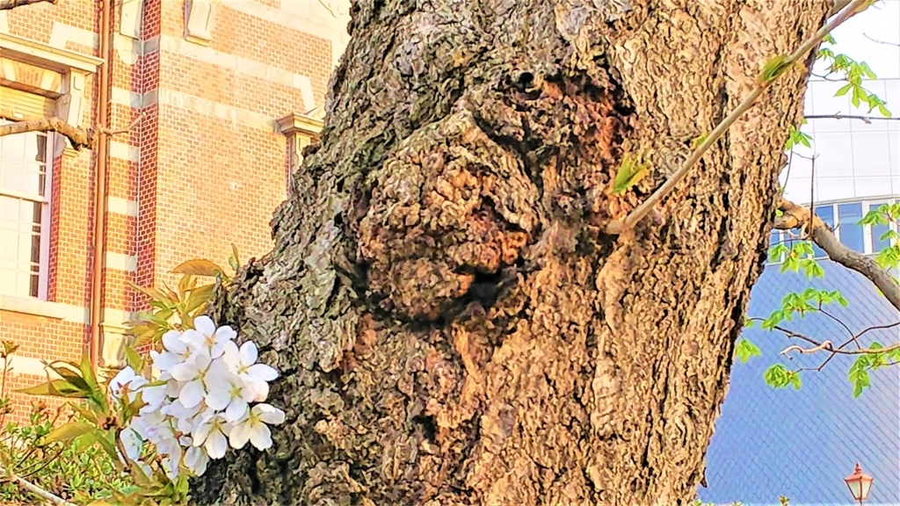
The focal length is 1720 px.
Q: What's the as-the-crow-flies distance from the cherry blossom cluster at (199, 399) to the knot in bark at (445, 220)?
A: 0.23 meters.
Q: What's the depth to the cherry blossom cluster at (199, 399)?
A: 1.28 meters.
Q: depth from camera for the spot at (555, 386)
A: 1.28 meters.
Q: How far away from the viewer does the knot in bark at (445, 220) sit?
A: 1.27 meters.
Q: Looking at this photo, what's the depth of the spot at (449, 405)?
A: 1.27 meters.
